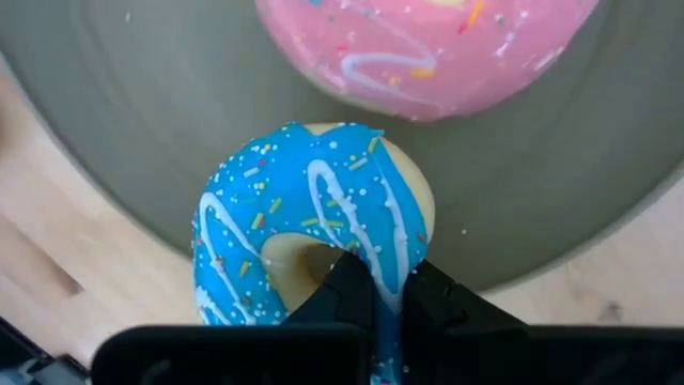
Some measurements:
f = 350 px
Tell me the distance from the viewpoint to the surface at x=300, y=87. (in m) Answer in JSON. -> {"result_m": 0.115}
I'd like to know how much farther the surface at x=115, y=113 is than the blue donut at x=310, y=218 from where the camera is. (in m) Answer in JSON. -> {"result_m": 0.045}
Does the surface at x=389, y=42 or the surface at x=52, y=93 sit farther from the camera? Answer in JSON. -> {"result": "surface at x=52, y=93"}
